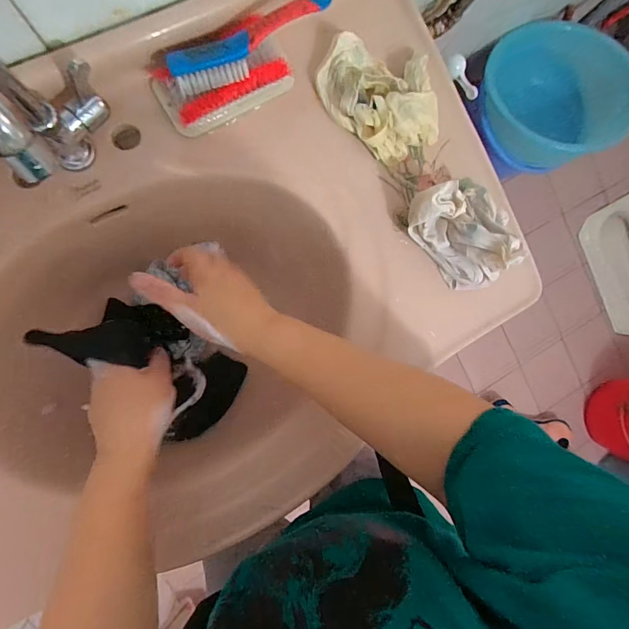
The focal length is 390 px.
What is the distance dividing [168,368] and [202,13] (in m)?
0.333

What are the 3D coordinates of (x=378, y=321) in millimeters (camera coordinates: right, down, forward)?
(70, 8, 426)

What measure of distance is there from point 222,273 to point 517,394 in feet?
4.032

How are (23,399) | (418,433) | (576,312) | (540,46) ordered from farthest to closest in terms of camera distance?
(576,312) → (540,46) → (23,399) → (418,433)

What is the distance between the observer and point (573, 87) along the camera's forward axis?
89.4cm

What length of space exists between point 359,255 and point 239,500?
0.287 metres

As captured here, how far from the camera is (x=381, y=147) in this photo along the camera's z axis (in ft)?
1.354

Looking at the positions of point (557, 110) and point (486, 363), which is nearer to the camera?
point (557, 110)

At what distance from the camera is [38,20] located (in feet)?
1.016

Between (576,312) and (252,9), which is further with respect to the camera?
(576,312)

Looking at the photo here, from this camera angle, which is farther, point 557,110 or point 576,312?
point 576,312

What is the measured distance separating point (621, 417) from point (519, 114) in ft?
3.098

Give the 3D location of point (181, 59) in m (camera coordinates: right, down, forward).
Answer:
(-0.118, -0.225, 0.342)

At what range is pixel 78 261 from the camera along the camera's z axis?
16.05 inches

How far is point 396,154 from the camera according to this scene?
0.421 meters

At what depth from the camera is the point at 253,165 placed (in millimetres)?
410

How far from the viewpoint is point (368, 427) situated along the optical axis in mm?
327

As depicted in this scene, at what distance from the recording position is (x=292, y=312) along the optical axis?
0.458m

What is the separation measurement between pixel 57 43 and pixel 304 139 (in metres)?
0.226

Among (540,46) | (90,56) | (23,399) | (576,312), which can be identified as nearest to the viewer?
(90,56)

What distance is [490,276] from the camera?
0.435 metres

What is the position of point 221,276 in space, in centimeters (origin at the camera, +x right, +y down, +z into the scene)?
(-8.7, -3.6, 36.3)

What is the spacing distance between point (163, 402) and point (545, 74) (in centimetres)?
109.8
